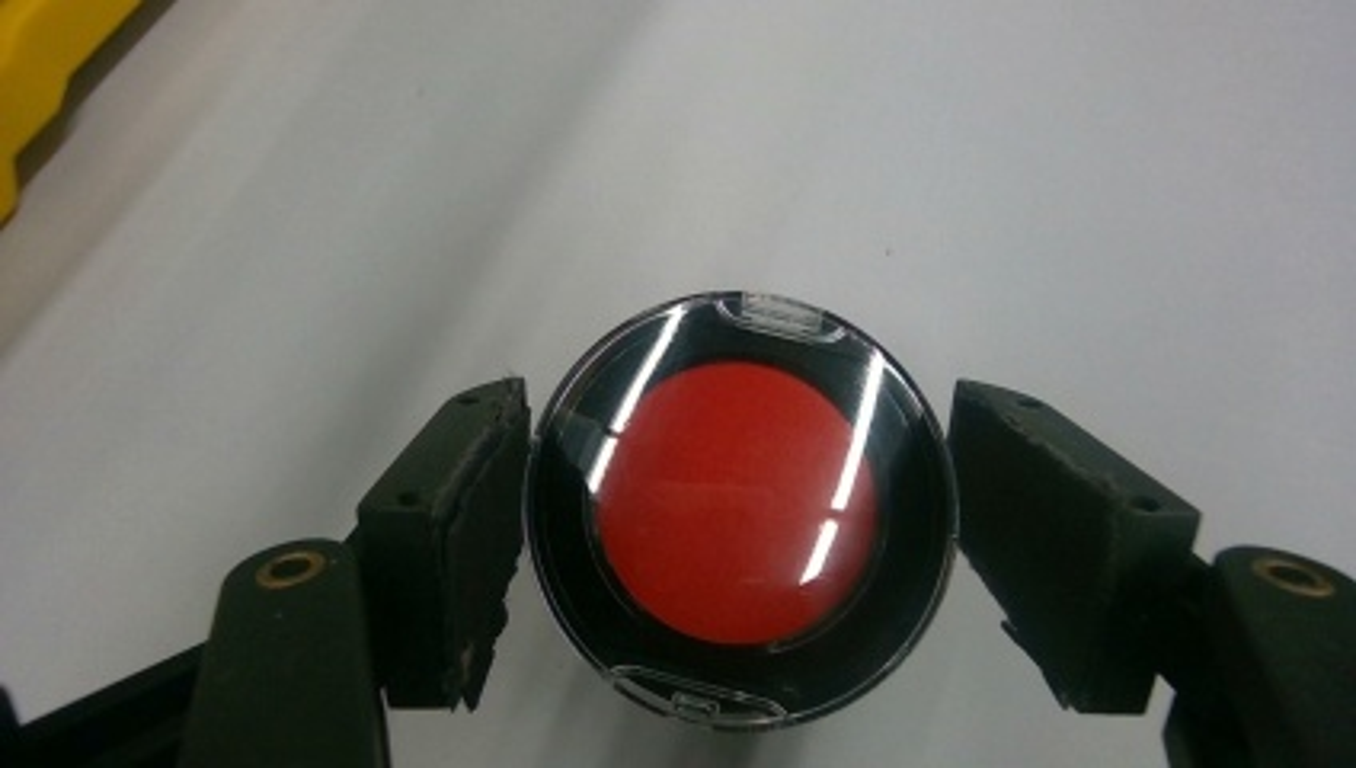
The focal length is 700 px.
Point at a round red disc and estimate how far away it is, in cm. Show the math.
Location: (737, 488)
Edges: (737, 363), (737, 641)
Apparent span = 641 - 363 = 278 px
Actual span ≈ 3.3 cm
Depth = focal length × actual span / apparent span = 700 × 3.3 / 278 = 8.3 cm
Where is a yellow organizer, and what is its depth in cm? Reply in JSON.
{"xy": [39, 49], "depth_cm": 16.2}
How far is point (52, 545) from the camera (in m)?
0.141
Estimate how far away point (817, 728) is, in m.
0.132
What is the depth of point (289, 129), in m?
0.177
